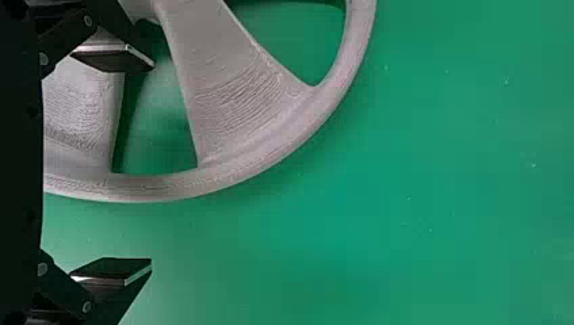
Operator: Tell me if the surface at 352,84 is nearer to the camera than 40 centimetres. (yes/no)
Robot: yes
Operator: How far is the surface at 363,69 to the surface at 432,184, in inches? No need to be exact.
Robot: I get 5 inches.
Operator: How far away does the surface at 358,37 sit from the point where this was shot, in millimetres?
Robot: Somewhere near 195 millimetres.
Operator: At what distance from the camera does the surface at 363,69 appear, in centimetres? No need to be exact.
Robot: Roughly 25 centimetres from the viewpoint.
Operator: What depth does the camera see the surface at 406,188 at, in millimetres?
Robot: Estimated at 257 millimetres.
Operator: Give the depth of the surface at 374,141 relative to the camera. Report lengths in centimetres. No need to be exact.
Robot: 25 centimetres from the camera.
